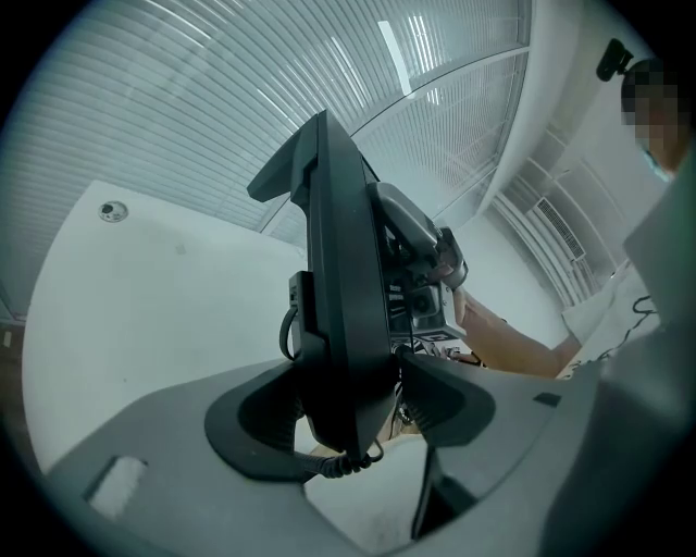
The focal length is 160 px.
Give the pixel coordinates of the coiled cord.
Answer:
[336, 463]

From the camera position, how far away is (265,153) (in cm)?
36.0

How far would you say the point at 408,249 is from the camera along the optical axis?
0.506ft

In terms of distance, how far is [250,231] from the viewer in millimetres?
487

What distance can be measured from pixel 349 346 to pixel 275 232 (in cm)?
61.0

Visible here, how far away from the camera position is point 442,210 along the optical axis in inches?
49.06

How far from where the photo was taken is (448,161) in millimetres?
737

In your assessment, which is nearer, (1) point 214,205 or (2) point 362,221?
(2) point 362,221

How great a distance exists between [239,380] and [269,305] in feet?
1.129

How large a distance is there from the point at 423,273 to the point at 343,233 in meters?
0.117

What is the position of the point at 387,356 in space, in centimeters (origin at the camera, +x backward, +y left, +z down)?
(-10.7, -2.7, 5.5)

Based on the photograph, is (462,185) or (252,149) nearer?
(252,149)

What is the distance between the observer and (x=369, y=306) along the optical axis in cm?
10.1

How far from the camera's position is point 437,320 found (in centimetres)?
14.5

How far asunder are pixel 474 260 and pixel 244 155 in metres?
2.596

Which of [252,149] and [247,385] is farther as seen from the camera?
[252,149]

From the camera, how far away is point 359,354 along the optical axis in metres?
0.089

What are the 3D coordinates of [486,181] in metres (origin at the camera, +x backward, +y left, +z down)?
(-1.231, -1.391, -0.982)
